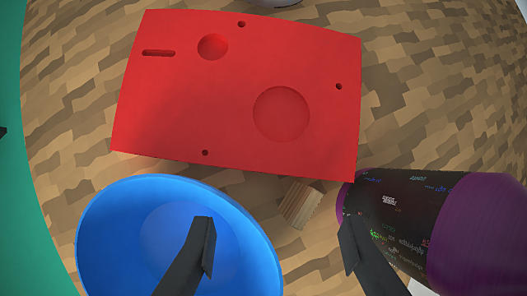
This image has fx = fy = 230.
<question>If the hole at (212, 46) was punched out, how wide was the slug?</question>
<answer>0.024 m</answer>
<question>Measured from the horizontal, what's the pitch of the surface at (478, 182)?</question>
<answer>90°</answer>
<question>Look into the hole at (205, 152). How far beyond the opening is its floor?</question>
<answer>0.007 m</answer>
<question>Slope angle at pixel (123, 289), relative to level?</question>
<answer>67°</answer>
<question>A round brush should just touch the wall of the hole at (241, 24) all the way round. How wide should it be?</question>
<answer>0.007 m</answer>
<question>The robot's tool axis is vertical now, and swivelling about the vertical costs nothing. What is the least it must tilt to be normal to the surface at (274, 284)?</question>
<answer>81°</answer>
